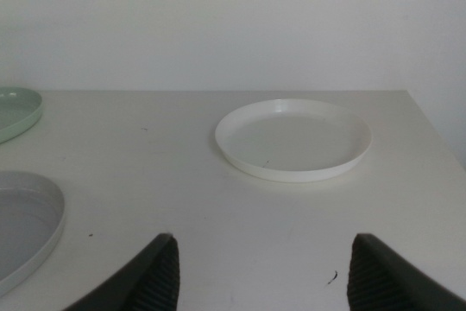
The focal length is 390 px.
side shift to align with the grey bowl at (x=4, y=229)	left 0.226 m
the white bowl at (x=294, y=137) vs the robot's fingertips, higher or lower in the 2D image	higher
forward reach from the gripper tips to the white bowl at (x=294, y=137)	0.368 m
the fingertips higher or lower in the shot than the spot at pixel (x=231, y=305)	higher
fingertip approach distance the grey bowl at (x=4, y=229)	0.210 m
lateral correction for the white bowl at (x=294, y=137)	right 0.054 m
